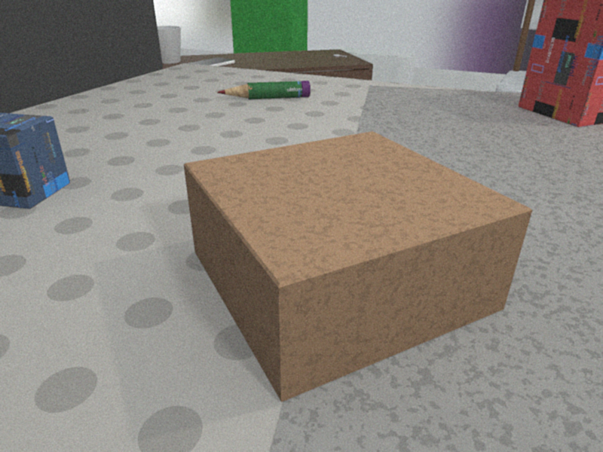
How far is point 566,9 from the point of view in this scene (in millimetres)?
402

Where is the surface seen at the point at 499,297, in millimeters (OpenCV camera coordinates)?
(80, 29, 185)

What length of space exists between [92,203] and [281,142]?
6.15 inches

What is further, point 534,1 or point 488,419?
point 534,1

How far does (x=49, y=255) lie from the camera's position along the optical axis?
0.746ft

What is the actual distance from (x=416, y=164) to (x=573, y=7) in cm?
31.0

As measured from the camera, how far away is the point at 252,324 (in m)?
0.16

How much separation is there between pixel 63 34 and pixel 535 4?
2061 millimetres

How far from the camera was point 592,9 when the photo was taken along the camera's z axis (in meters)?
0.38

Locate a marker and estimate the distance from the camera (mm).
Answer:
[270,90], 483 mm

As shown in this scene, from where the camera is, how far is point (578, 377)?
16.1 cm

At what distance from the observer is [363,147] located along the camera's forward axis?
0.22 metres

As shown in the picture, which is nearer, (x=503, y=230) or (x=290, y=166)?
(x=503, y=230)

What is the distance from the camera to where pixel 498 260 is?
6.80 inches

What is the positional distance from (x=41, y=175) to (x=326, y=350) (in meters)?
0.22

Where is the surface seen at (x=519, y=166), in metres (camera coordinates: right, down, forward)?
(0.157, -0.043, 0.330)

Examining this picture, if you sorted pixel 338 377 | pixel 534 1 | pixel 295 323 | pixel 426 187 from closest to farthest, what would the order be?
pixel 295 323, pixel 338 377, pixel 426 187, pixel 534 1

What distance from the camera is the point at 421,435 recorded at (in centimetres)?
14.1
